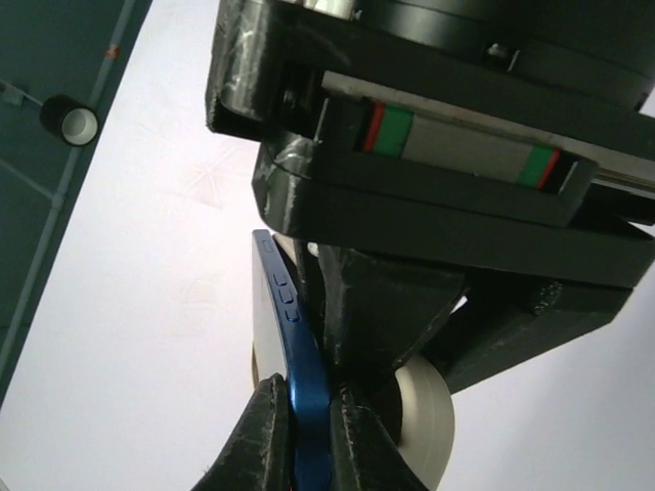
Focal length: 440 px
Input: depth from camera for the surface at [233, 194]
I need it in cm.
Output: 57.0 cm
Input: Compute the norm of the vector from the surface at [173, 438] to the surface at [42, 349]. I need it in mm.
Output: 301 mm
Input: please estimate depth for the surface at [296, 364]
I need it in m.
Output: 0.087 m
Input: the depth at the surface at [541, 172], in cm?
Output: 6.5 cm
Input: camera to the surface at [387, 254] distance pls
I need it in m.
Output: 0.066 m
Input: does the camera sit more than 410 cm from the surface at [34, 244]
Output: No
